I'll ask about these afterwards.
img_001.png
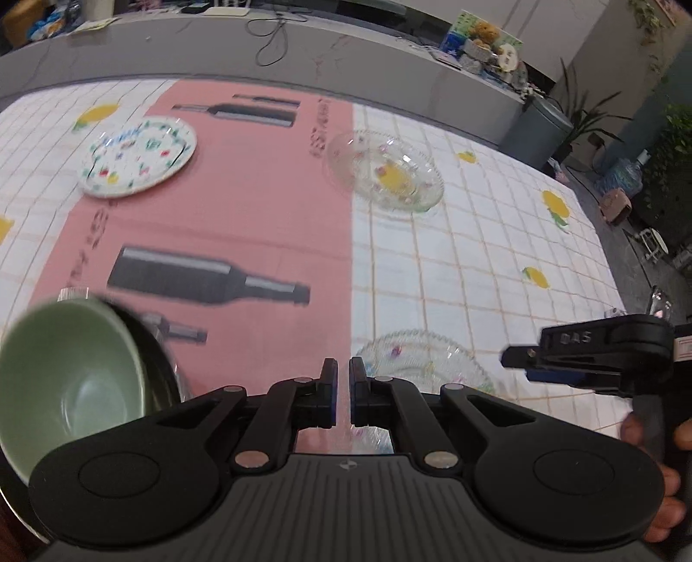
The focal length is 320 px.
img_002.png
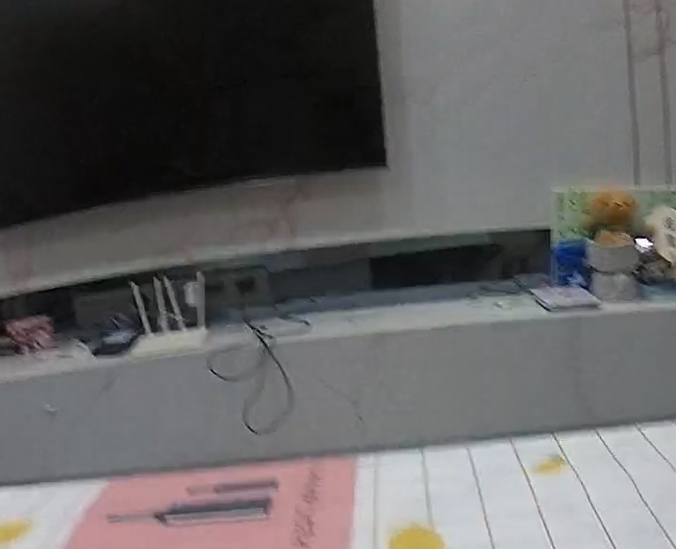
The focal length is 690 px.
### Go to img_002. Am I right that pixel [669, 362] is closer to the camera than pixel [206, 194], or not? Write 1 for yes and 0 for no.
1

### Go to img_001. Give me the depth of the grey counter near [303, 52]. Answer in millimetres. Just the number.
1133

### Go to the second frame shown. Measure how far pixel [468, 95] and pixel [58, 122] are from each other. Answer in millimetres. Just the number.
1126

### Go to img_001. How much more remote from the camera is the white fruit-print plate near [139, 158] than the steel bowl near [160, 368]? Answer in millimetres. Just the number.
166

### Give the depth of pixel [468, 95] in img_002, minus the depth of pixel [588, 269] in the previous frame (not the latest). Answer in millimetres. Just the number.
1443

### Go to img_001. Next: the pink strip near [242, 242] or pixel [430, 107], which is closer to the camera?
pink strip near [242, 242]

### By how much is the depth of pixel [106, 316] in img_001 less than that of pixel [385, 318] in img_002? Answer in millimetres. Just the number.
1746

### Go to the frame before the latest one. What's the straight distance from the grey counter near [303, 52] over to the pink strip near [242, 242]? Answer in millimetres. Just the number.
1318

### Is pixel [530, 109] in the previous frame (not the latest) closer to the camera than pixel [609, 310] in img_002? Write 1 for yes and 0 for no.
1

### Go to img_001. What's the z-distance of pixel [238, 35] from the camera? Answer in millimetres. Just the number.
1015

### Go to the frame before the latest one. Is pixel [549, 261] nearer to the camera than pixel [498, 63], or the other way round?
pixel [549, 261]

